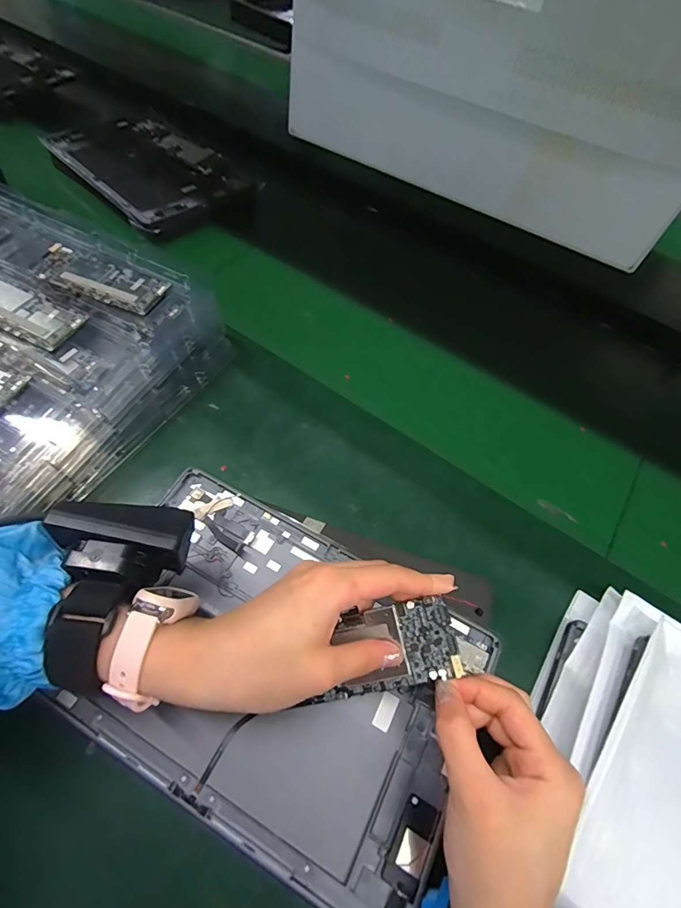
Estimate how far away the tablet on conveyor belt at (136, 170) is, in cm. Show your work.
Opposite edges: (42, 140), (257, 190)
Real span ≈ 31.8 cm
Span in pixels = √((257 − 42)² + (190 − 140)²) = 221 px
Focal length ≈ 410 px
Distance from the camera = focal length × real span ÷ span in pixels = 410 × 31.8 ÷ 221 = 59.0 cm
